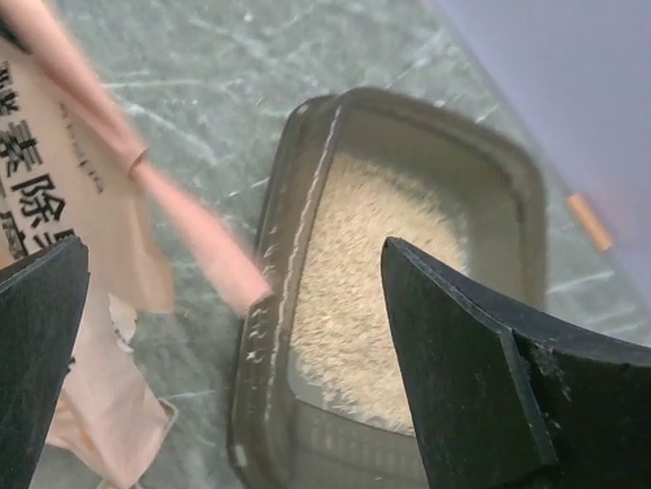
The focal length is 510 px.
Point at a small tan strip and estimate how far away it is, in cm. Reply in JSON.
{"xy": [581, 210], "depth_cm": 63.3}
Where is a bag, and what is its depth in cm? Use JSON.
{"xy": [24, 177], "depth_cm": 22.8}
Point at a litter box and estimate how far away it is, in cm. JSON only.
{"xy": [295, 448], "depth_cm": 33.1}
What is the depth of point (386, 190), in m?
0.532
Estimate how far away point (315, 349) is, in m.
0.437
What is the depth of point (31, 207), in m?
0.230
